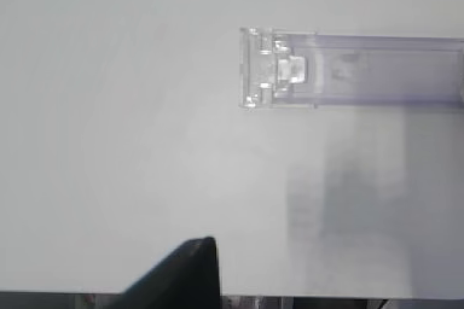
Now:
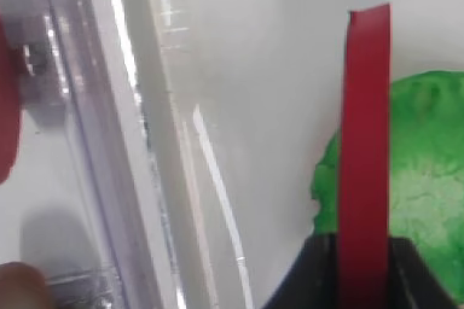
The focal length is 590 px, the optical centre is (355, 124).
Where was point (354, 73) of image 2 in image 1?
moved
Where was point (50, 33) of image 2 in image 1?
out of view
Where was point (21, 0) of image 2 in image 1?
out of view
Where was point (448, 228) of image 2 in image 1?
out of view
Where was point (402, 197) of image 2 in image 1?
out of view
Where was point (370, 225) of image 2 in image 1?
moved
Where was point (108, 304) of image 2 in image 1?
out of view
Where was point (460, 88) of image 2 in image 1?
out of view
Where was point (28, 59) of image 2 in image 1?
out of view
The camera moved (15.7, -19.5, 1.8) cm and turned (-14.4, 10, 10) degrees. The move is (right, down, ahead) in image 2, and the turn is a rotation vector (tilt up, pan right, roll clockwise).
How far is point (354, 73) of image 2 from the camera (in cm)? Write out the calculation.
In image 1: it moved, so can't triangulate
Depth ≈ 9.7 cm
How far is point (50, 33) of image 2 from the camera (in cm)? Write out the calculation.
In image 1: out of view, so can't triangulate
Depth ≈ 24.1 cm
